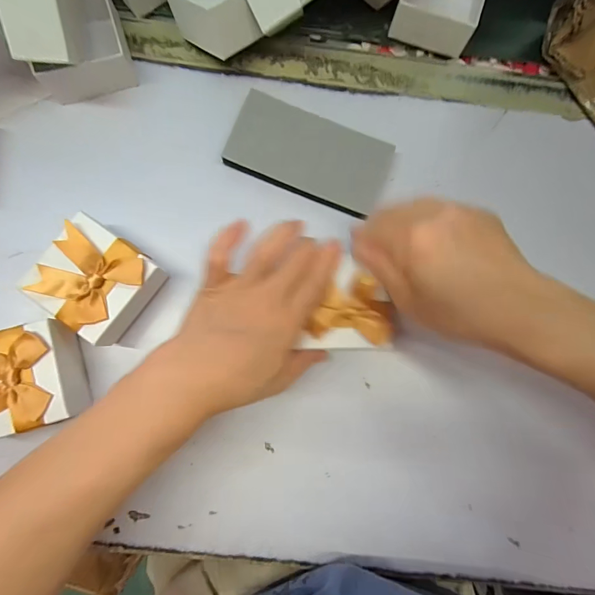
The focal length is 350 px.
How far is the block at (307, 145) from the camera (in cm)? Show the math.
Opposite edges: (233, 124), (384, 185)
Real size: about 13.5 cm
Size in the image = sqrt((384 - 233)^2 + (185 - 124)^2) = 163 px
Distance from the camera = focal length * real size / size in the image = 350 * 13.5 / 163 = 29.0 cm
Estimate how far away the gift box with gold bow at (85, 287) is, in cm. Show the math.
Opposite edges: (46, 249), (138, 316)
Real size: about 8.5 cm
Size in the image = sqrt((138 - 46)^2 + (316 - 249)^2) = 114 px
Distance from the camera = focal length * real size / size in the image = 350 * 8.5 / 114 = 26.1 cm
